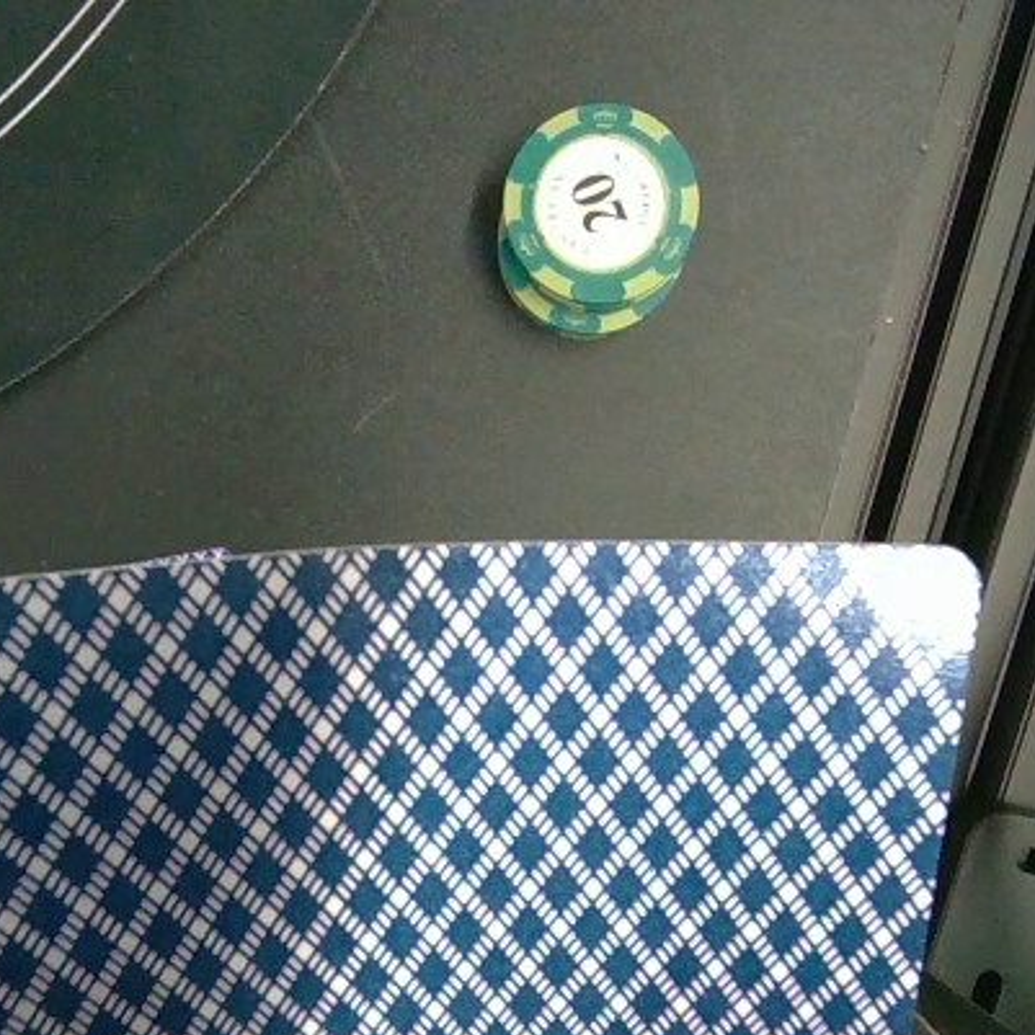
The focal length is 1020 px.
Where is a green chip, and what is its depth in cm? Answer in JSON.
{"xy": [602, 200], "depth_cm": 20.6}
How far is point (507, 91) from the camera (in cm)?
22.0
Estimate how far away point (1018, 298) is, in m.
0.231
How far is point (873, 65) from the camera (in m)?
0.216
